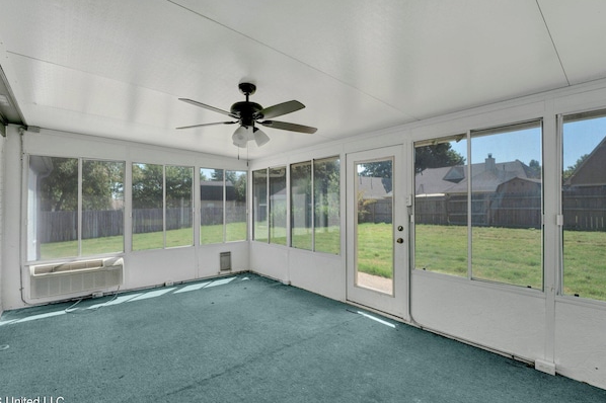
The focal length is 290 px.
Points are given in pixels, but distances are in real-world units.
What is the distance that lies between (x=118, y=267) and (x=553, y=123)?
5891 mm

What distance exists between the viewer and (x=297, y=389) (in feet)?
7.50

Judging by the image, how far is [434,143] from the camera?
138 inches

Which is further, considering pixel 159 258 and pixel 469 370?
pixel 159 258

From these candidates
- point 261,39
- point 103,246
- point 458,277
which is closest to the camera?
point 261,39

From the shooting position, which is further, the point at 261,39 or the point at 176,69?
the point at 176,69

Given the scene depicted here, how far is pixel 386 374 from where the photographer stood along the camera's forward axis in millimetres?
2503

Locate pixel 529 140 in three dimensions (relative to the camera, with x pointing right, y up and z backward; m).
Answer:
(2.20, 0.59, -2.83)

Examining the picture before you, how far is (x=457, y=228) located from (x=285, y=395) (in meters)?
2.47

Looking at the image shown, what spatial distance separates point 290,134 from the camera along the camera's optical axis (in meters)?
4.17

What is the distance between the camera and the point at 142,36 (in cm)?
186

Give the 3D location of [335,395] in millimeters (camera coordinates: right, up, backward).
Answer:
(254, -1505, -2218)

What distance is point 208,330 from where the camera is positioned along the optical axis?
3355mm

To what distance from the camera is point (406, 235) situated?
145 inches

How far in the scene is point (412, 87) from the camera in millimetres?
2612

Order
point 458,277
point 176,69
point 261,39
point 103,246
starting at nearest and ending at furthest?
1. point 261,39
2. point 176,69
3. point 458,277
4. point 103,246

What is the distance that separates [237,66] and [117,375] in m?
2.78

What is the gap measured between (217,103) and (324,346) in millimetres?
2775

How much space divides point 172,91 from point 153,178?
2.98 meters

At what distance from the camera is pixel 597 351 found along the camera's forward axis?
93.7 inches

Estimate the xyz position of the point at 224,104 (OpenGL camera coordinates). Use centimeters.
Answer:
(-83, 102, -306)

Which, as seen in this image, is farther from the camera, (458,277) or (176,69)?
(458,277)

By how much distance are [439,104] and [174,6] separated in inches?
102
